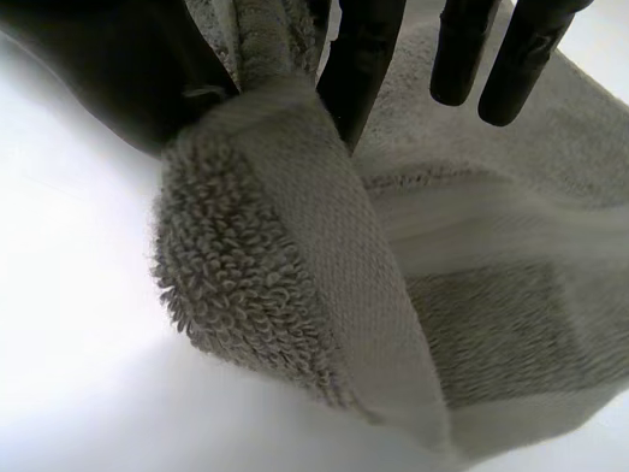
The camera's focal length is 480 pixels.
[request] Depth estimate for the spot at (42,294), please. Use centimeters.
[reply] roughly 20.7cm
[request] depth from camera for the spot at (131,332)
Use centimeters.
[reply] roughly 20.4cm
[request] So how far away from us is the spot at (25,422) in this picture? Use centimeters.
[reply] roughly 18.5cm
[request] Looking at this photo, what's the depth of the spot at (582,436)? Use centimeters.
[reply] roughly 21.2cm
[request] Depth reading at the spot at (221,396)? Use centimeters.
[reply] roughly 20.2cm
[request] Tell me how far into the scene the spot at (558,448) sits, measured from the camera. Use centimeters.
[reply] roughly 20.8cm
